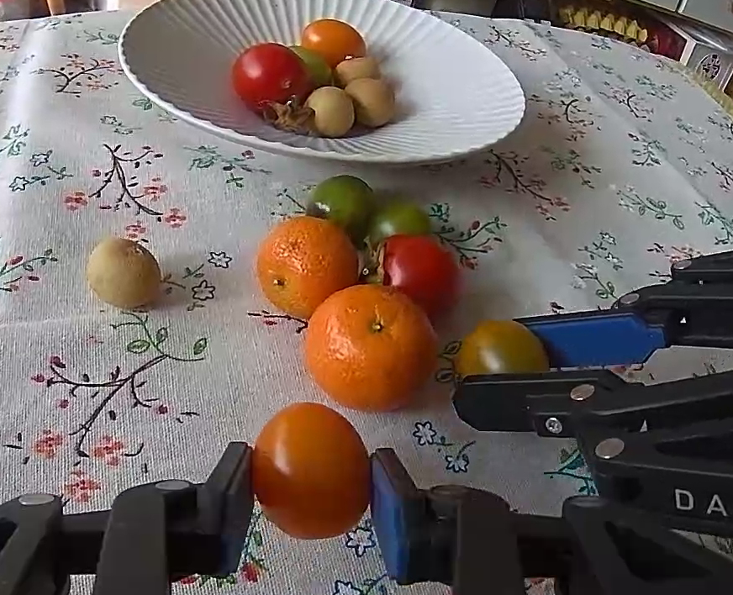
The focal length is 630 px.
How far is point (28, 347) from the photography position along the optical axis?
7.49 inches

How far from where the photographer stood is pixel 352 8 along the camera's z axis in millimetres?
366

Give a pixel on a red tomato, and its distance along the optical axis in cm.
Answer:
(419, 273), 21.6 cm

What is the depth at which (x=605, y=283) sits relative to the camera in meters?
0.273

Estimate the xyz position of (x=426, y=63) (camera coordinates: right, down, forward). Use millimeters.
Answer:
(37, -135, 345)

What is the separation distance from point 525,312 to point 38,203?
0.679 feet

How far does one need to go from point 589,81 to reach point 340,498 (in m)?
0.417

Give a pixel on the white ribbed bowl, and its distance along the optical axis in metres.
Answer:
[439,120], 0.307 metres

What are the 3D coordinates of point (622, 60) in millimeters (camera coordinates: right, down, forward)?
(237, -216, 510)

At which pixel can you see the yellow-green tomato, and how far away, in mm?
(499, 349), 191 mm

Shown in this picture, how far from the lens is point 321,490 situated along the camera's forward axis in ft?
0.440

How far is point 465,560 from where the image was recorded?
0.261 ft

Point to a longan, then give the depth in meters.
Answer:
(123,271), 0.201 meters

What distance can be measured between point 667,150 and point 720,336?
10.46 inches

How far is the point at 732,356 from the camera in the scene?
0.259m

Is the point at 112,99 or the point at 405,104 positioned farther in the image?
the point at 405,104

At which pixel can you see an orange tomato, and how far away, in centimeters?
(310,471), 13.5 centimeters

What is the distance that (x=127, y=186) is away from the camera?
0.253 meters

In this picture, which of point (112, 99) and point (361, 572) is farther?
point (112, 99)

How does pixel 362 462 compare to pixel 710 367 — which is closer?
pixel 362 462

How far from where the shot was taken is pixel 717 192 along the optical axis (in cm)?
36.4

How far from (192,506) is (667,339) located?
0.473ft
